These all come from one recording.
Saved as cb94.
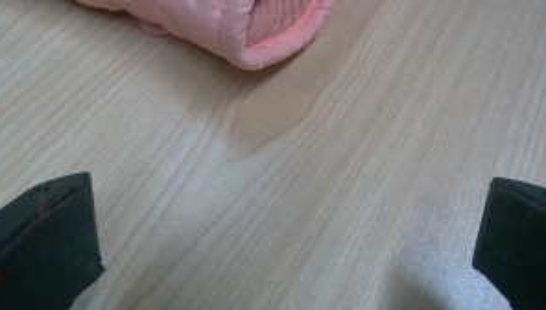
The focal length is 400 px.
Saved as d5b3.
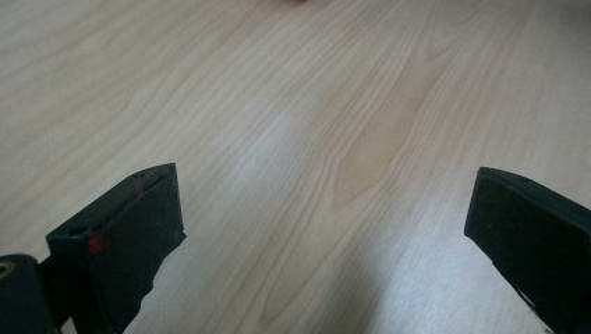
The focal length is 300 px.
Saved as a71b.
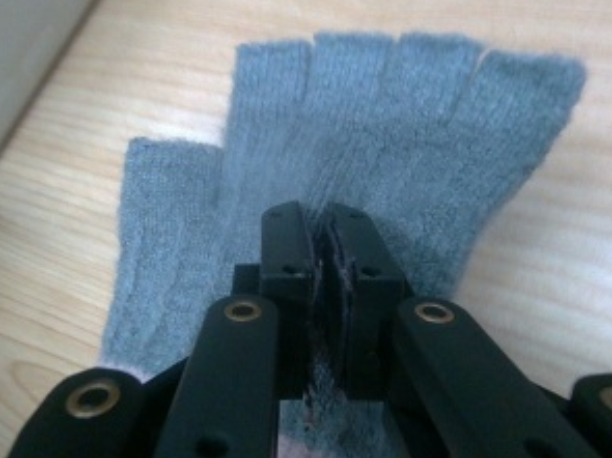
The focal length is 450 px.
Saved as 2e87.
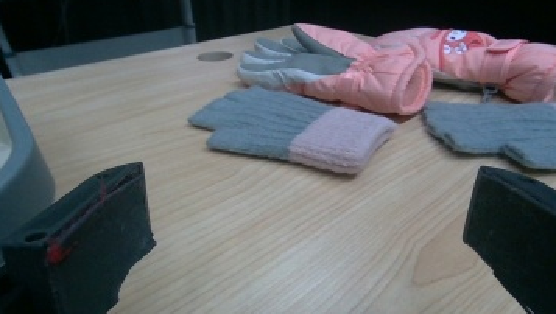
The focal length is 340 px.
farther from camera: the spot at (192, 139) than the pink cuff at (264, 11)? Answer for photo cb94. no
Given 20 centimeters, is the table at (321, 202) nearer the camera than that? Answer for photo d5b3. yes
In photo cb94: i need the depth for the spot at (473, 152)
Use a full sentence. Seen from the camera, the spot at (473, 152) lies at a depth of 13.2 centimeters.
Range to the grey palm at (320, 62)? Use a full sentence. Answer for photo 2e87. The camera depth at the grey palm at (320, 62) is 32.2 centimeters.
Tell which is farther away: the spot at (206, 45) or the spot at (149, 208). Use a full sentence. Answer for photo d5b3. Of the spot at (206, 45) and the spot at (149, 208), the more remote from the camera is the spot at (206, 45).
